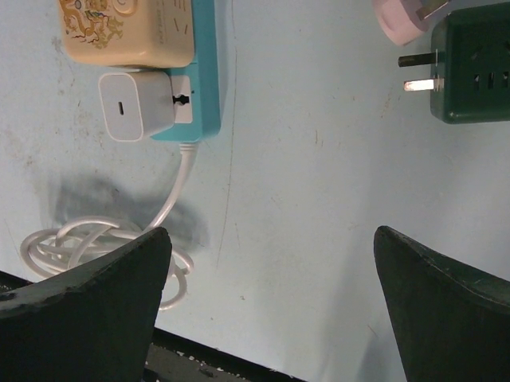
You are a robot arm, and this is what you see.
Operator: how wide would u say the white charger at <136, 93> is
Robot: The white charger at <136, 93> is roughly 4.7 cm across.
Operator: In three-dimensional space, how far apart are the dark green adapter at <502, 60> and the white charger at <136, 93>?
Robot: Going straight from the dark green adapter at <502, 60> to the white charger at <136, 93> covers 19.9 cm.
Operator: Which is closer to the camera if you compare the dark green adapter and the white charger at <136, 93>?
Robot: In the depth comparison of the dark green adapter and the white charger at <136, 93>, the closer one is the dark green adapter.
